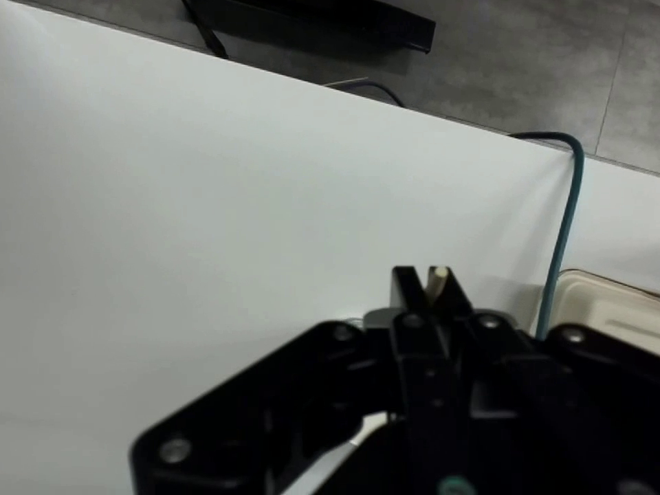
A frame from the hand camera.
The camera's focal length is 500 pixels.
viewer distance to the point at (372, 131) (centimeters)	46.0
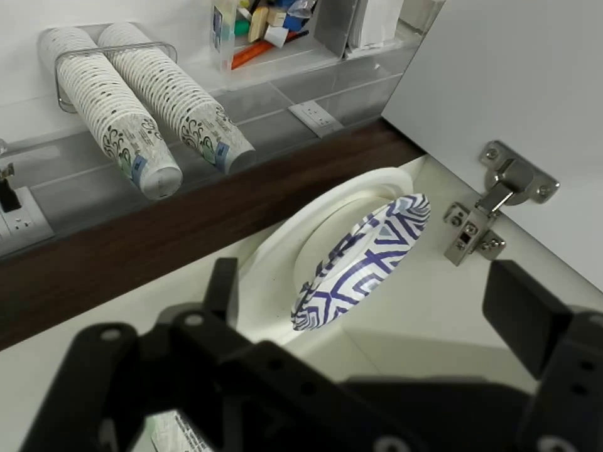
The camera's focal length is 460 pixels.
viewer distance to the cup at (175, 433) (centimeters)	32.6
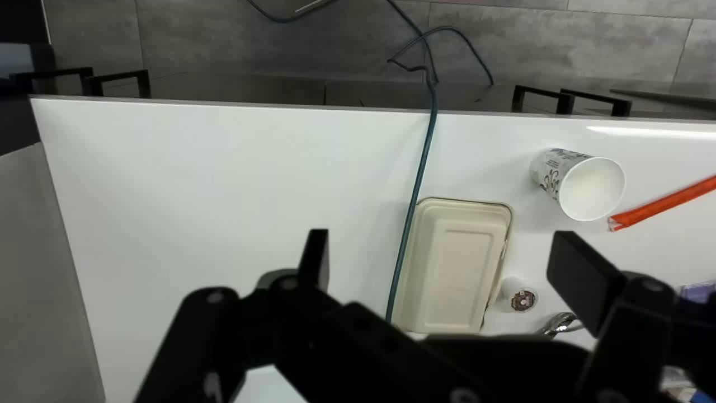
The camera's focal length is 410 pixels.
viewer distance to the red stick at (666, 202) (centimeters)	66.2
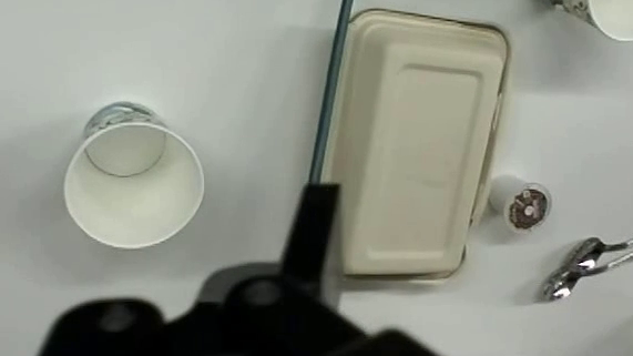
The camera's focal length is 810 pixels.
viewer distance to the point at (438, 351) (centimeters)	81.3
